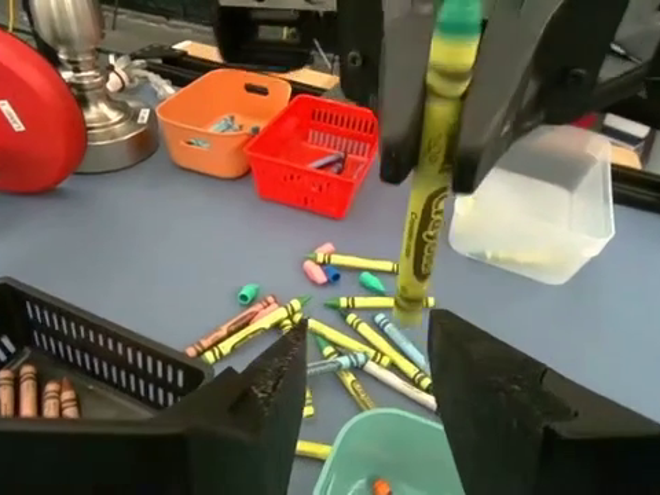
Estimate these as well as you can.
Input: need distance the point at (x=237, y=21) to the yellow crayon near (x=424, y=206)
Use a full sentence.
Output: Going straight from the point at (x=237, y=21) to the yellow crayon near (x=424, y=206) covers 11 centimeters.
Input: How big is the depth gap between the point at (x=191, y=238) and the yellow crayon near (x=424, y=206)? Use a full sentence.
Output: Relative to the camera, the point at (x=191, y=238) is deeper than the yellow crayon near (x=424, y=206) by 29 centimeters.
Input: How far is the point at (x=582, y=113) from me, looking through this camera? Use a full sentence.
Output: The range from the camera to the point at (x=582, y=113) is 14 centimeters.
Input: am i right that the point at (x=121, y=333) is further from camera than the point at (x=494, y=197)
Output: No
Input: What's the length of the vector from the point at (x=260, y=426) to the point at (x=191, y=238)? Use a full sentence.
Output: The point at (x=191, y=238) lies at a distance from the point at (x=260, y=426) of about 35 centimeters.
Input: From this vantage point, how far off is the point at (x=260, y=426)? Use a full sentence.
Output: The photo places the point at (x=260, y=426) at a depth of 6 centimeters.
